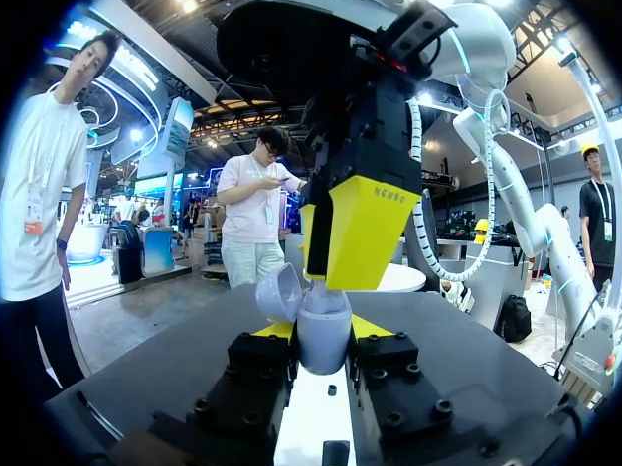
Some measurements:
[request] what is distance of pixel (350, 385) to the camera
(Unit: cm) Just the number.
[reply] 21.4
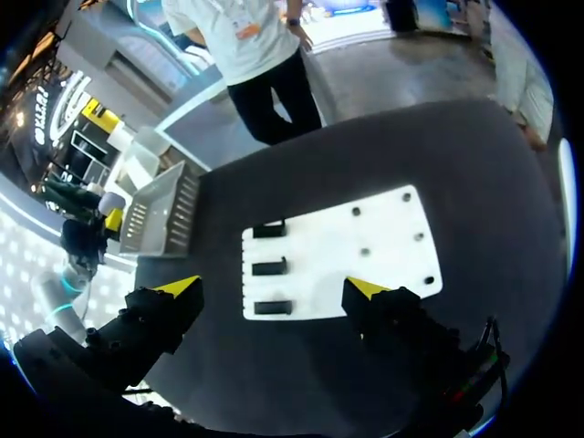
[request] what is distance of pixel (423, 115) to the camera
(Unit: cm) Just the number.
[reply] 26.4
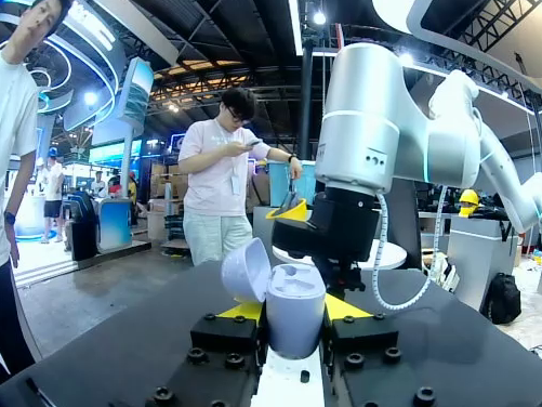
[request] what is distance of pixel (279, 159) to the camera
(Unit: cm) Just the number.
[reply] 141.6
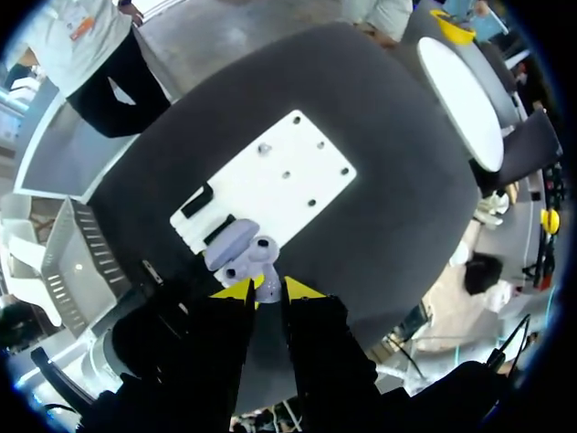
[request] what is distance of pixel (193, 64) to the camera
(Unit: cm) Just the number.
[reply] 97.2
